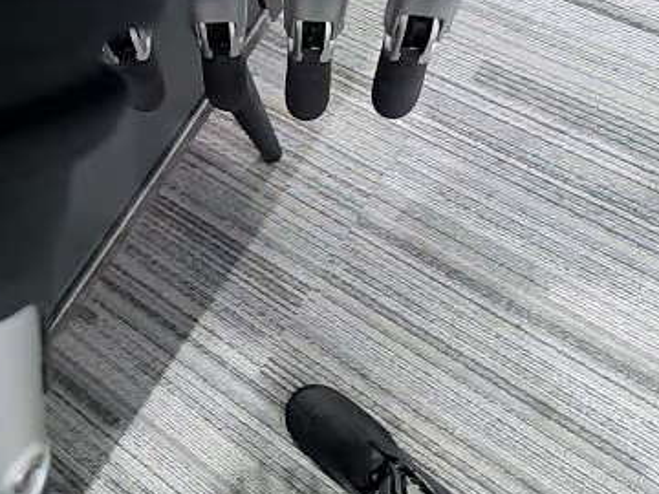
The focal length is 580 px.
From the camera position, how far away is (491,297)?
59.1 cm

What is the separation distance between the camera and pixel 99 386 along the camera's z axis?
0.606 m

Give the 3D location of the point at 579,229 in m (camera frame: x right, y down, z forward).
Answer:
(0.241, -0.017, 0.600)

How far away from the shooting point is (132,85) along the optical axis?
152 millimetres

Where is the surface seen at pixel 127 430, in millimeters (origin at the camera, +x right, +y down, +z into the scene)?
(-213, 194, 592)

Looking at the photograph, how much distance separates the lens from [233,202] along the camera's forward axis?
64.5 centimetres

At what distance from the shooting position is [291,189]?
64.2 cm

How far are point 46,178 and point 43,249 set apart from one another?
1.1cm

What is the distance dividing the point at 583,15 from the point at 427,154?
22.5 cm

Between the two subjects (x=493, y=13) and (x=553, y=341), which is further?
(x=493, y=13)

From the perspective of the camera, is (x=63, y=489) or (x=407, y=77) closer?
(x=407, y=77)

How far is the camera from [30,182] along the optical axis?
0.206 ft

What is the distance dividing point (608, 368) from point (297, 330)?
289 mm

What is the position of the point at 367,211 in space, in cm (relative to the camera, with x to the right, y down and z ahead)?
(3.8, -3.8, 62.7)

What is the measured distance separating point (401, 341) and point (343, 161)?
0.670 feet

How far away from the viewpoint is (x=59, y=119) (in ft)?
0.200

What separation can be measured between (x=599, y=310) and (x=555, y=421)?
0.113 meters

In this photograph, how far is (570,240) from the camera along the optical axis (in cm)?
59.8

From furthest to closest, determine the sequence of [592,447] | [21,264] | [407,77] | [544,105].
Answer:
1. [544,105]
2. [592,447]
3. [407,77]
4. [21,264]

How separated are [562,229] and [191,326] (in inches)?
15.41

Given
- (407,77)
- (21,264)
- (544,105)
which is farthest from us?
(544,105)

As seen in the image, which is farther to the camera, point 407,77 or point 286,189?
point 286,189

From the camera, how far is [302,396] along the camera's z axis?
0.563 meters
